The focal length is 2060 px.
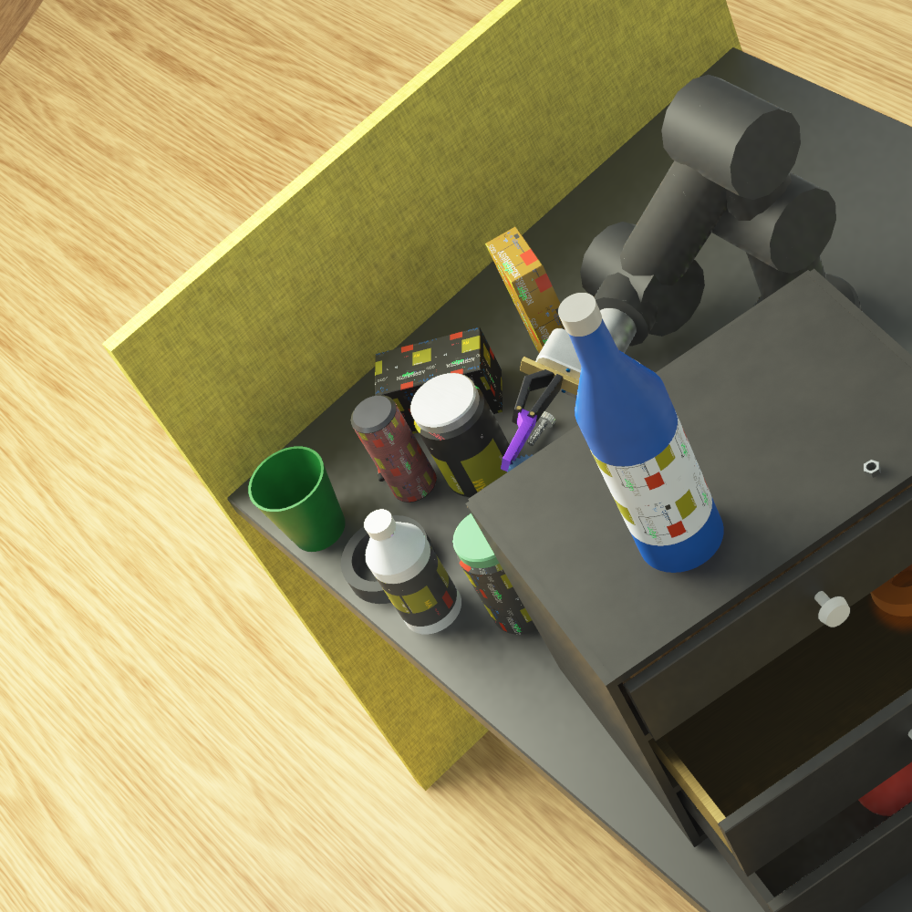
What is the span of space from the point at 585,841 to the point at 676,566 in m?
1.098

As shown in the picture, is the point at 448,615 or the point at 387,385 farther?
the point at 387,385

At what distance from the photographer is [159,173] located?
4047 millimetres

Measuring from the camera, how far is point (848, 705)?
183.5cm

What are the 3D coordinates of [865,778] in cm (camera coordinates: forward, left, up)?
(176.0, -35.0, -27.6)

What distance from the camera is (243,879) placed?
292.6cm

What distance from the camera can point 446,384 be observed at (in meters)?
2.227

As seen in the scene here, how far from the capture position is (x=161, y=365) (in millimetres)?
2275

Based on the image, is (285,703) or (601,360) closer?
(601,360)

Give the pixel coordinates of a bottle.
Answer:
(410,574)

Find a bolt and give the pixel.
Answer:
[544,423]

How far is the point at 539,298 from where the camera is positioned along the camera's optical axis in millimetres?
2244

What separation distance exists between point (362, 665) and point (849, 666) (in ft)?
3.205

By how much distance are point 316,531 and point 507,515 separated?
464 millimetres

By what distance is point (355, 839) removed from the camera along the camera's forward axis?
2.902 m

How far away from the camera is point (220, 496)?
7.928ft

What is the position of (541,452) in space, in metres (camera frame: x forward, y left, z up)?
(1.904, -0.079, 0.003)

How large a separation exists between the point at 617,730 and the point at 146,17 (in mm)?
2900

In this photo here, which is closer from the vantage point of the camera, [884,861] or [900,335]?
[884,861]
